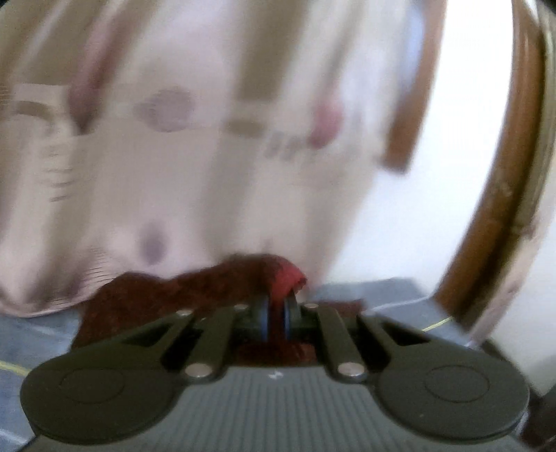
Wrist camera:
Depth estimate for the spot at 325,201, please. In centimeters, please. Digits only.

53.2

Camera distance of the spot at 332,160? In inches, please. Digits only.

19.5

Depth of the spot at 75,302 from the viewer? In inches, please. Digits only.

12.4

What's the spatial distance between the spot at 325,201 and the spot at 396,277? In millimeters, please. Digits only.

432

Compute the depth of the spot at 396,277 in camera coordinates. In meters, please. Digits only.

0.773

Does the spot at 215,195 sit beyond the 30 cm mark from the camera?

Yes

